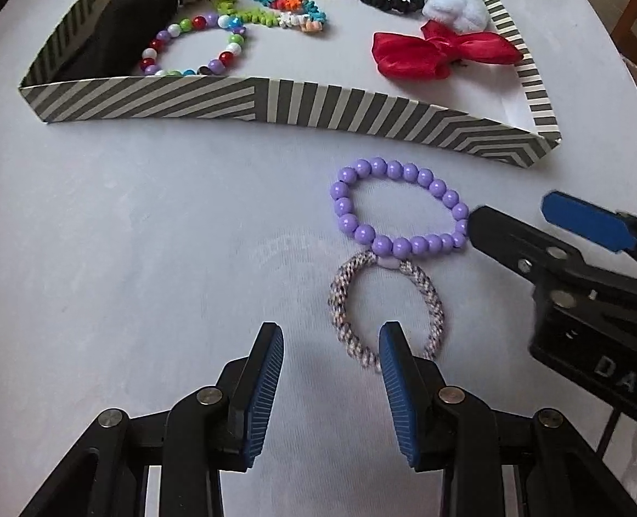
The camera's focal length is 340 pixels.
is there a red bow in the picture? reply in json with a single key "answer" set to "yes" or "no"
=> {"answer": "yes"}
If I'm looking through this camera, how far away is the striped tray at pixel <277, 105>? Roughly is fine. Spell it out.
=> six inches
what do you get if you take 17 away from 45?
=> 28
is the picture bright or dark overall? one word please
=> bright
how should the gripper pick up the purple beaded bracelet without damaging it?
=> pinch it gently, don't stretch it
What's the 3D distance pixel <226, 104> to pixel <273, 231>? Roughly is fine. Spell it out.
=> three inches
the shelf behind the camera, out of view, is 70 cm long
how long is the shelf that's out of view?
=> 70 cm
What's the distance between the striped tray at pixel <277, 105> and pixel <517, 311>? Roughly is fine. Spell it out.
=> seven inches
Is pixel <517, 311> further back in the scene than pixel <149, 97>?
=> yes
